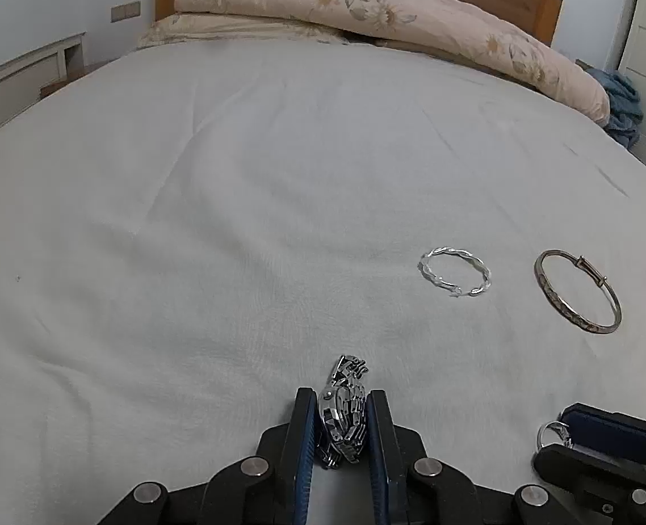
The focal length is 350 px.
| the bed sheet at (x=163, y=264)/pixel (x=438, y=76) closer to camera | the bed sheet at (x=163, y=264) |
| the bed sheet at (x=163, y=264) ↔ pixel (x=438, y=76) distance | 74.2 centimeters |
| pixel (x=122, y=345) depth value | 12.7 centimeters |
